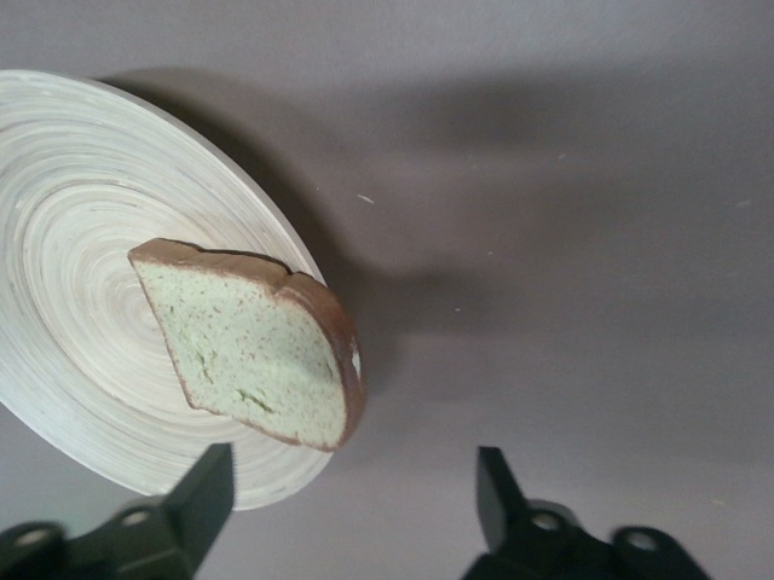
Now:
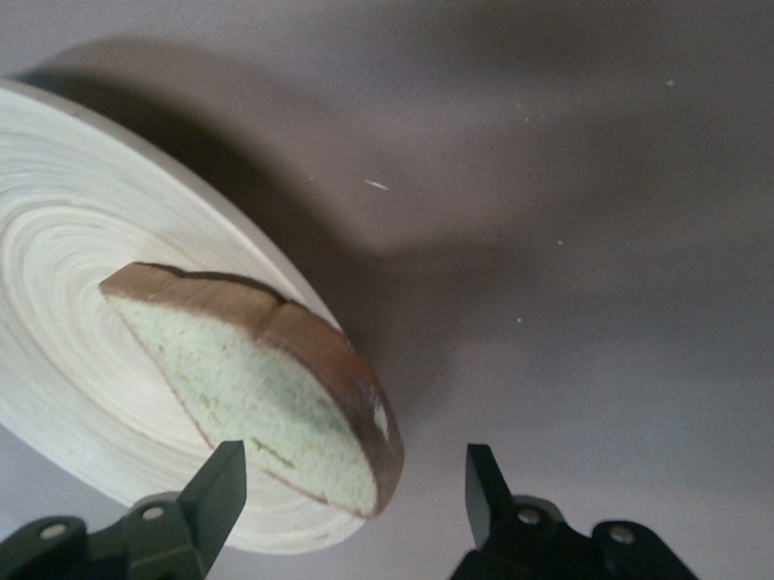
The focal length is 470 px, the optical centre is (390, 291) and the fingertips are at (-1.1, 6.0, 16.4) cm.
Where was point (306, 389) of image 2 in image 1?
[306, 333]
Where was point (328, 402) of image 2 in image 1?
[322, 343]
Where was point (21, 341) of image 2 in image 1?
[20, 302]
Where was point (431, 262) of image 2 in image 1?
[398, 261]
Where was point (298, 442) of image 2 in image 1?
[284, 385]
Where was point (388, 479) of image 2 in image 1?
[355, 411]
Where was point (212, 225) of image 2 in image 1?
[247, 210]
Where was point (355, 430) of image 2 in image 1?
[338, 366]
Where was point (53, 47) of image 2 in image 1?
[128, 65]
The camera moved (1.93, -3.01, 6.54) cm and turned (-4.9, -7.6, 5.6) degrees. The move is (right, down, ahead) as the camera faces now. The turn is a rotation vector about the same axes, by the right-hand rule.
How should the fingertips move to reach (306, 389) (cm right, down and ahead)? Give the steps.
Same point in image 1: (306, 333)
Lens distortion: small
Corrected for the turn = (306, 333) rotated by (4.9, 7.6, -5.6) degrees = (372, 297)
Parallax in y = 297 − 389 = -92 px
Pixels from centre = 297 − 291 = 6 px
Depth = (focal length × move down − pixels from centre × move ahead) ÷ parallax = (470 × (-3.01) − 6 × 6.54) ÷ (-92) = (-1414.7 − 39.24) ÷ (-92) = -1453.94 ÷ (-92) = 15.8 cm
Right of the camera = (x − centre x) × depth ÷ focal length = (306 − 390) × 15.8 ÷ 470 = -2.8 cm
Down from the camera = (y − centre y) × depth ÷ focal length = (389 − 291) × 15.8 ÷ 470 = 3.3 cm
From the fingertips = (right, down, depth) − fingertips = (-2.8, 3.3, 15.8) − (-1.1, 6.0, 16.4) = (-1.7, -2.7, -0.6) cm
Is that point where the fingertips would close? no
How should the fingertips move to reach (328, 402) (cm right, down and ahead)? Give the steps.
Same point in image 1: (322, 343)
Lens distortion: small
Corrected for the turn = (322, 343) rotated by (4.9, 7.6, -5.6) degrees = (388, 306)
Parallax in y = 306 − 402 = -96 px
Pixels from centre = 306 − 291 = 15 px
Depth = (focal length × move down − pixels from centre × move ahead) ÷ parallax = (470 × (-3.01) − 15 × 6.54) ÷ (-96) = (-1414.7 − 98.1) ÷ (-96) = -1512.8 ÷ (-96) = 15.8 cm
Right of the camera = (x − centre x) × depth ÷ focal length = (328 − 390) × 15.8 ÷ 470 = -2.1 cm
Down from the camera = (y − centre y) × depth ÷ focal length = (402 − 291) × 15.8 ÷ 470 = 3.7 cm
From the fingertips = (right, down, depth) − fingertips = (-2.1, 3.7, 15.8) − (-1.1, 6.0, 16.4) = (-1.0, -2.3, -0.6) cm
Is that point where the fingertips would close? no
